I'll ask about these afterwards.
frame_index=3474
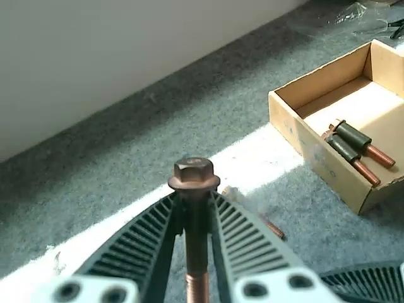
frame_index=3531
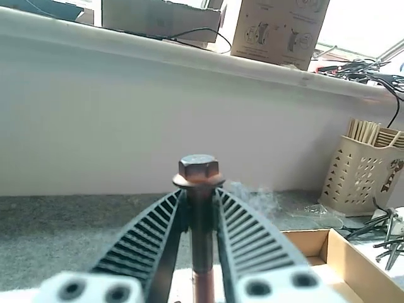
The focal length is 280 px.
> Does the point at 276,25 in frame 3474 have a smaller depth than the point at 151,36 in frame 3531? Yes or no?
no
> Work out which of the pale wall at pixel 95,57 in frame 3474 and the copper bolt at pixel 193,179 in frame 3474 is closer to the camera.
copper bolt
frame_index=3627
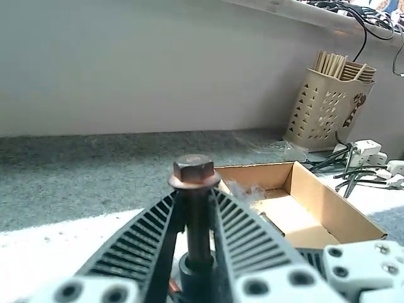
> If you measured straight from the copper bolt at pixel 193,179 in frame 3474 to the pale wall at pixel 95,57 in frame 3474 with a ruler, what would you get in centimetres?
35.7
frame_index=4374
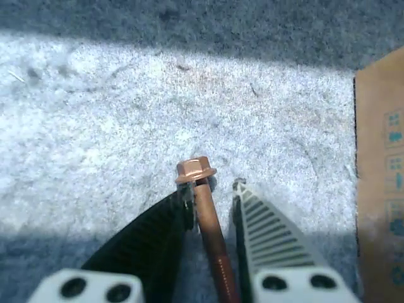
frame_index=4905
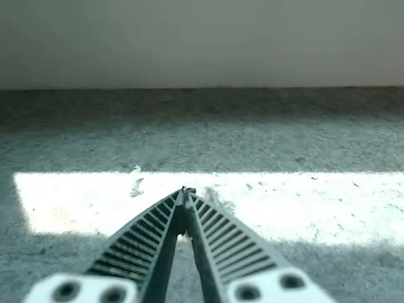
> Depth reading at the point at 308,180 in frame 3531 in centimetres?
65.7
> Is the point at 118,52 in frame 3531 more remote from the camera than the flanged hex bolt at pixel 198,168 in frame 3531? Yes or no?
yes
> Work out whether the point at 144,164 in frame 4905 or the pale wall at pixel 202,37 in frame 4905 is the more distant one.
pale wall at pixel 202,37 in frame 4905
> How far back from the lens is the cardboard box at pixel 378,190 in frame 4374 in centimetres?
15.2
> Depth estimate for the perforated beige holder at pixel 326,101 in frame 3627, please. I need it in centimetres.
53.2
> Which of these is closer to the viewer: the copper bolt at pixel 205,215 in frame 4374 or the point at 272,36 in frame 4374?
copper bolt at pixel 205,215 in frame 4374
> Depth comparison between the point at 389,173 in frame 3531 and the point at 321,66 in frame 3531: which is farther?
point at 321,66 in frame 3531
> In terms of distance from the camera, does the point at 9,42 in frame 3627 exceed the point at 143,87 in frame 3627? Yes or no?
no
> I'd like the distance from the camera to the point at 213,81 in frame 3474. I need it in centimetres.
44.6
